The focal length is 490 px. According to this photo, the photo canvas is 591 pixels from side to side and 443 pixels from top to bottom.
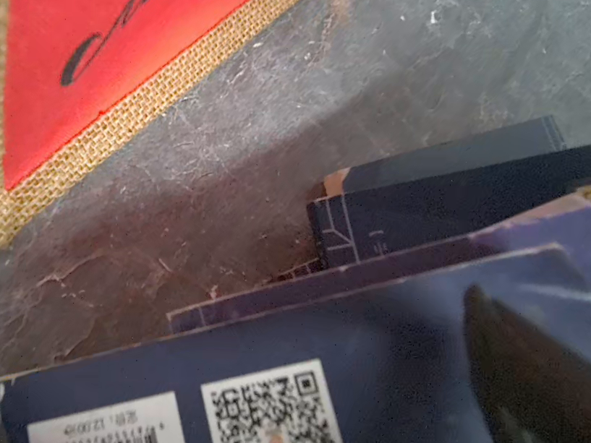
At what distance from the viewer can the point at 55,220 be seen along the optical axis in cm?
15.2

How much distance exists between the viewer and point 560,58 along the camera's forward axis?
1.010 ft

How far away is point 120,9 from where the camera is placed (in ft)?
0.349

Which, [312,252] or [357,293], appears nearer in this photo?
[357,293]

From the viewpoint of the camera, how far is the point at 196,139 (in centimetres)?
18.8

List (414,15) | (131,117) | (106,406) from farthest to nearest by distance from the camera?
(414,15)
(131,117)
(106,406)

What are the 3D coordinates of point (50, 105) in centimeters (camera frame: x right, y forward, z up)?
(-6.5, 11.6, 2.9)

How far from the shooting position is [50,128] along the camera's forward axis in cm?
13.0

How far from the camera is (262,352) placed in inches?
3.97

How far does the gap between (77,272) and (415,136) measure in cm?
15.9

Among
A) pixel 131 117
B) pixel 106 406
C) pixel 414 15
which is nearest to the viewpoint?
pixel 106 406

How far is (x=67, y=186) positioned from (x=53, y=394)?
0.080 metres

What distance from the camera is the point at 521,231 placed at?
0.128m

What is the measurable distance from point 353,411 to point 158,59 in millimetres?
119

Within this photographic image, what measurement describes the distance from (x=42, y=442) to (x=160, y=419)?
25 millimetres

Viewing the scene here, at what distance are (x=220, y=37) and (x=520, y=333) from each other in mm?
140

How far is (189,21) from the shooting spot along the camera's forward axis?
0.513ft

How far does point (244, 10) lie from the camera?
19.4cm

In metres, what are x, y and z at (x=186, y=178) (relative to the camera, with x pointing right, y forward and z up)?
(-0.043, 0.184, 0.016)

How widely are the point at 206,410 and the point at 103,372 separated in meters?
0.021

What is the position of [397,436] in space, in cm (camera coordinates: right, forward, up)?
(1.7, 10.3, -3.8)

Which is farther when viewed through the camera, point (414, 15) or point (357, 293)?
point (414, 15)

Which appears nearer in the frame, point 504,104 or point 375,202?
point 375,202
